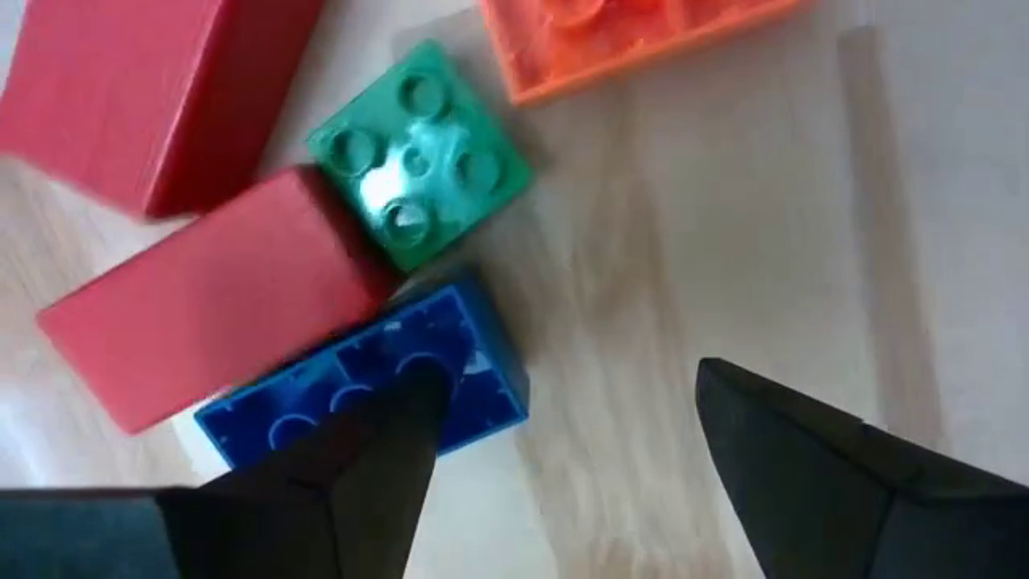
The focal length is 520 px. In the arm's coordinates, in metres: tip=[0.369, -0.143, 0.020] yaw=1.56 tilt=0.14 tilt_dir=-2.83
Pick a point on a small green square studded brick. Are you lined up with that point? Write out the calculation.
Small green square studded brick: pixel (422, 153)
Going straight down, the gripper lands at: (565, 358)
Gap right in the picture ≈ -0.028 m
Gap up in the picture ≈ 0.047 m
Picture right, in the arm's axes = (cos(yaw), sin(yaw)) = (cos(1.56), sin(1.56)) = (0.011, 1.000)
Picture up, in the arm's axes = (-sin(yaw), cos(yaw)) = (-1.000, 0.011)
Move = gap right × picture right + gap up × picture up = -0.028 × (0.011, 1.000) + 0.047 × (-1.000, 0.011) = (-0.047, -0.027) m
Goal = tip + move = (0.369, -0.143) + (-0.047, -0.027) = (0.322, -0.170) m
Distance to move = √((-0.047)² + (-0.027)²) = 0.054 m
Lined up (within 0.02 m)? 0.054 ≥ 0.02, so no
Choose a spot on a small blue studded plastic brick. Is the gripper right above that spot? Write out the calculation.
Small blue studded plastic brick: pixel (457, 336)
Going straight down, the gripper lands at: (565, 358)
Gap right in the picture ≈ -0.022 m
Gap up in the picture ≈ 0.012 m
Picture right, in the arm's axes = (cos(yaw), sin(yaw)) = (cos(1.56), sin(1.56)) = (0.011, 1.000)
Picture up, in the arm's axes = (-sin(yaw), cos(yaw)) = (-1.000, 0.011)
Move = gap right × picture right + gap up × picture up = -0.022 × (0.011, 1.000) + 0.012 × (-1.000, 0.011) = (-0.012, -0.022) m
Goal = tip + move = (0.369, -0.143) + (-0.012, -0.022) = (0.357, -0.165) m
Distance to move = √((-0.012)² + (-0.022)²) = 0.025 m
Lined up (within 0.02 m)? 0.025 ≥ 0.02, so no
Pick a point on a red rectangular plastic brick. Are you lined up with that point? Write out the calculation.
Red rectangular plastic brick: pixel (201, 320)
Going straight down, the gripper lands at: (565, 358)
Gap right in the picture ≈ -0.067 m
Gap up in the picture ≈ 0.017 m
Picture right, in the arm's axes = (cos(yaw), sin(yaw)) = (cos(1.56), sin(1.56)) = (0.011, 1.000)
Picture up, in the arm's axes = (-sin(yaw), cos(yaw)) = (-1.000, 0.011)
Move = gap right × picture right + gap up × picture up = -0.067 × (0.011, 1.000) + 0.017 × (-1.000, 0.011) = (-0.018, -0.067) m
Goal = tip + move = (0.369, -0.143) + (-0.018, -0.067) = (0.351, -0.210) m
Distance to move = √((-0.018)² + (-0.067)²) = 0.069 m
Lined up (within 0.02 m)? 0.069 ≥ 0.02, so no
